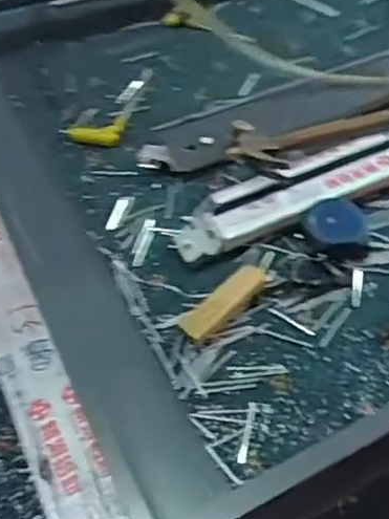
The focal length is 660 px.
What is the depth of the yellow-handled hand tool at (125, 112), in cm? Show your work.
Edges: (67, 137), (152, 73)
Physical span across the line of sight ≈ 13.8 cm
Apparent span = √((152 - 67)² + (137 - 73)²) = 106 px
Depth = focal length × physical span / apparent span = 660 × 13.8 / 106 = 85.9 cm
